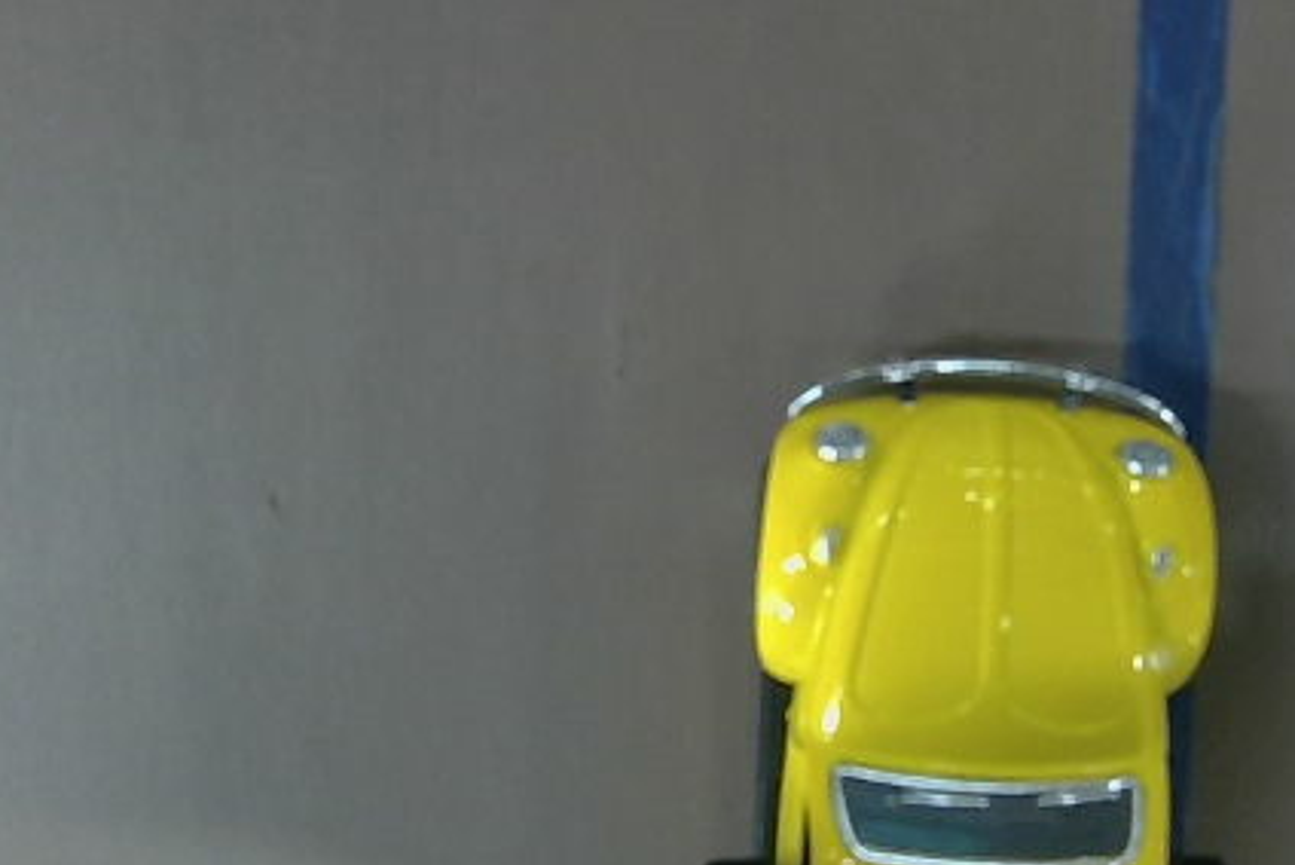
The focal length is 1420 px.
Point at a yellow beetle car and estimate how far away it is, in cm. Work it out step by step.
Location: (988, 530)
Edge pixels: (779, 760), (1164, 762)
Size in pixels = sqrt((1164 - 779)^2 + (762 - 760)^2) = 385 px
Actual size: about 3.8 cm
Distance = focal length * actual size / size in pixels = 1420 * 3.8 / 385 = 14.0 cm
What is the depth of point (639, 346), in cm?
16.2
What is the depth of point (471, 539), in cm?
16.5
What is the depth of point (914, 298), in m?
0.161
